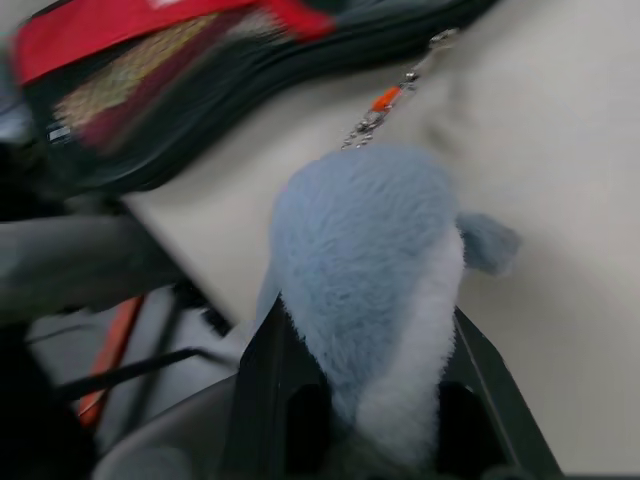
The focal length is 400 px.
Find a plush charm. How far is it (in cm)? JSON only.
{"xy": [369, 260], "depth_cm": 6.3}
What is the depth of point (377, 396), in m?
0.060
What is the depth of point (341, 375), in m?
0.062
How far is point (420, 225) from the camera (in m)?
0.065
